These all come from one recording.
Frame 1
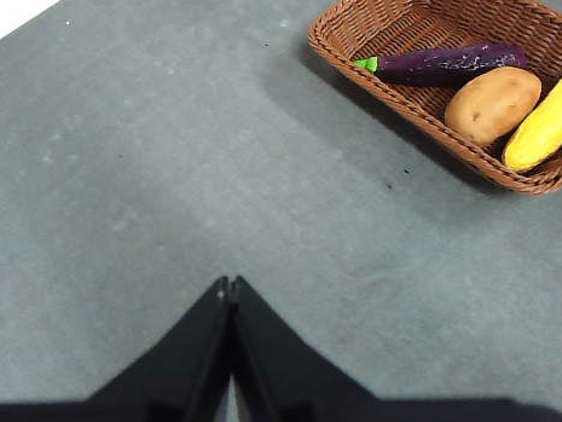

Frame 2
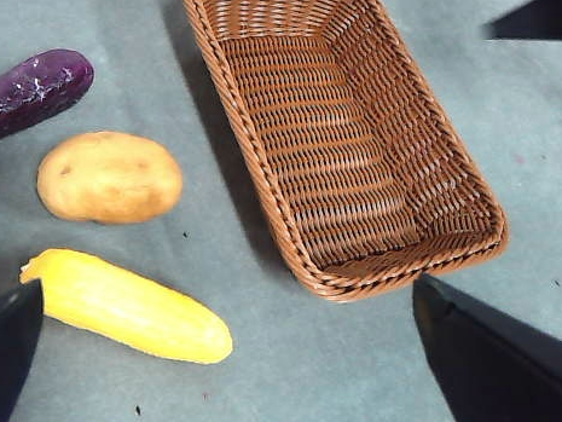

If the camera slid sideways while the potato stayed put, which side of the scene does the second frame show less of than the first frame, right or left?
left
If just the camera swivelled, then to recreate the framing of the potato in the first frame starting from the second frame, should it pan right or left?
left
